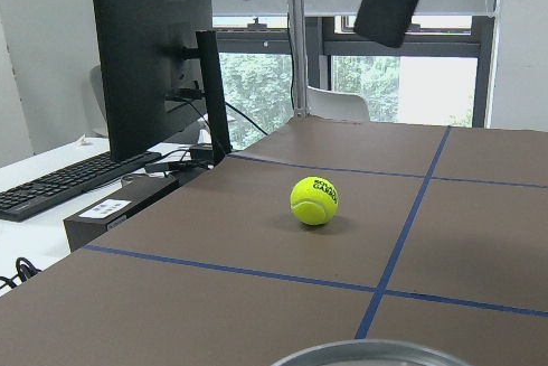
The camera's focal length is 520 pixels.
A crop window is centered on the monitor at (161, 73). To re-center it on the ball, which way should it slide, right or left?
a) right
b) left

a) right

For someone facing the lens head-on, which arm, right or left, could reach the monitor without crossing their body?
a) left
b) right

b) right

